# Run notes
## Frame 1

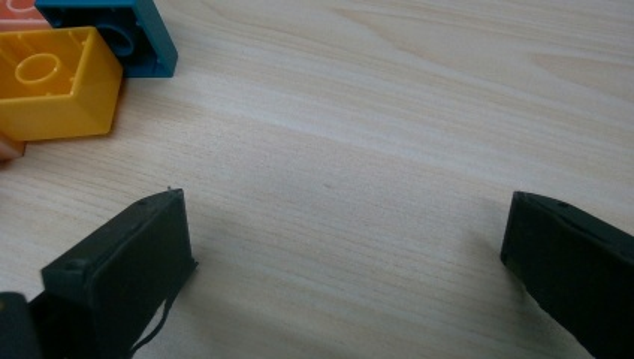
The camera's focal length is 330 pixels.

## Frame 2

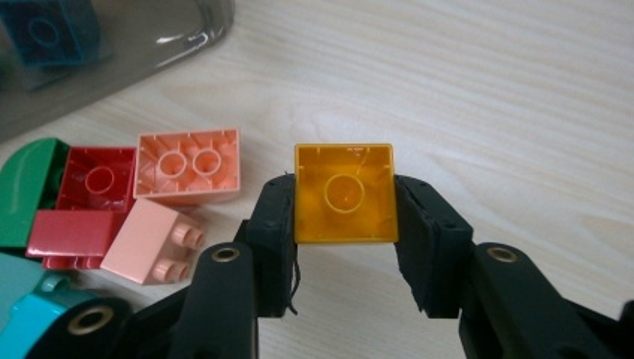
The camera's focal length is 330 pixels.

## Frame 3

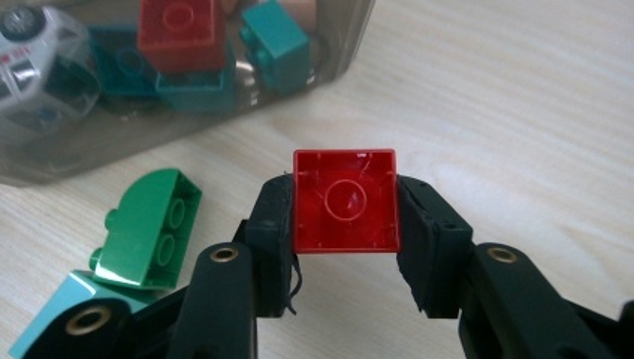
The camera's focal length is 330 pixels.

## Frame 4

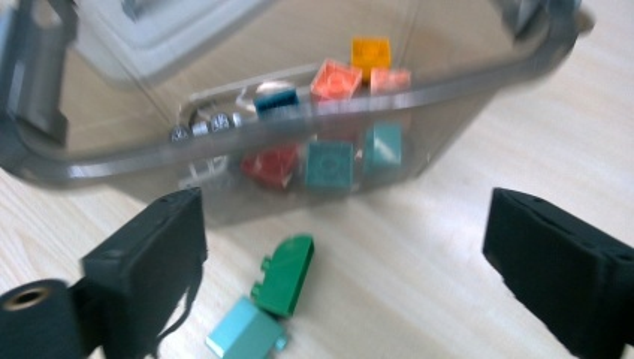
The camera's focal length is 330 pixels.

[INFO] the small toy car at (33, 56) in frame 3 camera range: 13.6 cm
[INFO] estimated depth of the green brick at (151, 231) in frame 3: 12.4 cm
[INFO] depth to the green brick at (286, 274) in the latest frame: 18.9 cm
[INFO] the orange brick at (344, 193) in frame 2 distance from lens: 10.4 cm
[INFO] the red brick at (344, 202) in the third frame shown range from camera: 9.8 cm
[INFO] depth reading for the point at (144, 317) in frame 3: 6.1 cm
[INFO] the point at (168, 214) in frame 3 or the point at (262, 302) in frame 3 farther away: the point at (168, 214) in frame 3
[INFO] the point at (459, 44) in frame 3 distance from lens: 19.7 cm
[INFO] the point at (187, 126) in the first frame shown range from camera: 11.8 cm
